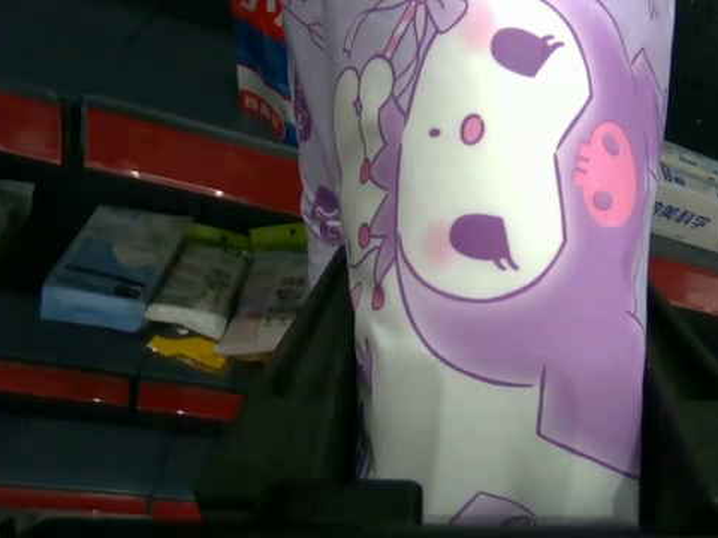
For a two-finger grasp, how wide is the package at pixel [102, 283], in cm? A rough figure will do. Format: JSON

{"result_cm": 13}

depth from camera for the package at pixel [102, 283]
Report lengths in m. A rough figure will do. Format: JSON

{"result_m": 0.67}

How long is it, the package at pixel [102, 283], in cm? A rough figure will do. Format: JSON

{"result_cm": 18}

